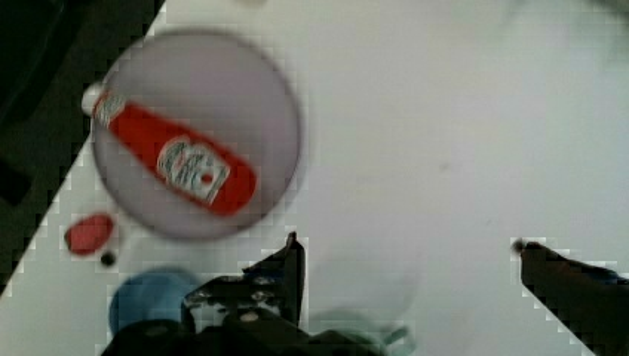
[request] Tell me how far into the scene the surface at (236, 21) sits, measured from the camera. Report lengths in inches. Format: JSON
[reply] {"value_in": 20.9}
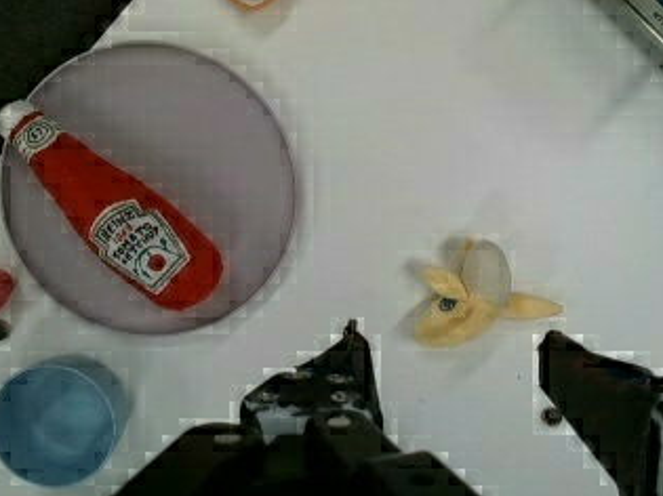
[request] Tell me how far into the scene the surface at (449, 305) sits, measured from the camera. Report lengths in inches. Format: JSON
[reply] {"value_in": 22.3}
